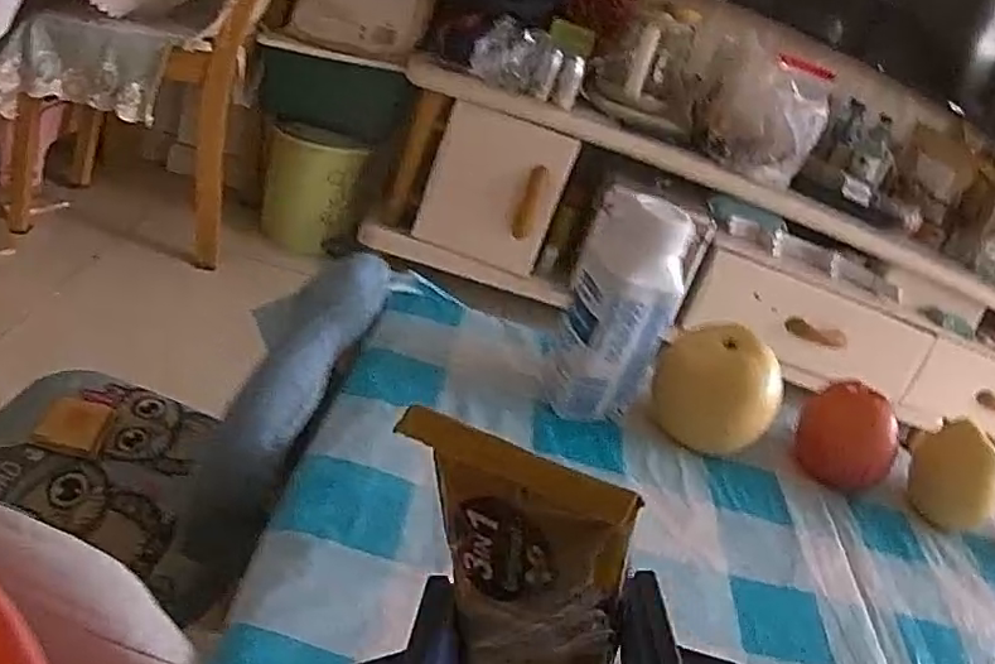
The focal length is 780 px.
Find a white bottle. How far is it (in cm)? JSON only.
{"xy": [633, 259], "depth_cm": 42.0}
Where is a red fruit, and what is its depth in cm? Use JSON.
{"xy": [844, 441], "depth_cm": 48.6}
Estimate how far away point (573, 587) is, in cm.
10.8
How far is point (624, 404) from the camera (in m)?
0.478
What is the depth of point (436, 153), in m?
1.402
